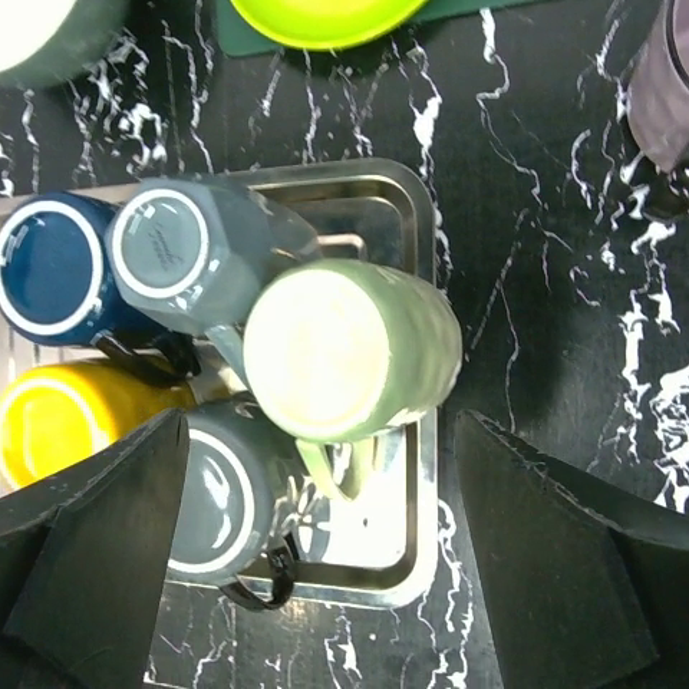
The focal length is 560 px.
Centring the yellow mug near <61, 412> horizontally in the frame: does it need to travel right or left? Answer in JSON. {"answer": "right"}
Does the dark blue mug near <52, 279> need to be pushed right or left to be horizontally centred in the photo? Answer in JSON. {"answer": "right"}
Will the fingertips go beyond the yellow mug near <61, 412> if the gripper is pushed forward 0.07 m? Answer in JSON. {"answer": false}
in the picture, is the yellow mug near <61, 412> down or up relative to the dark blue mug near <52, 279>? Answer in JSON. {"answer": "down"}
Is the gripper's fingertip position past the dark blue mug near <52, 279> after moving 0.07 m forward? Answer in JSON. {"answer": false}
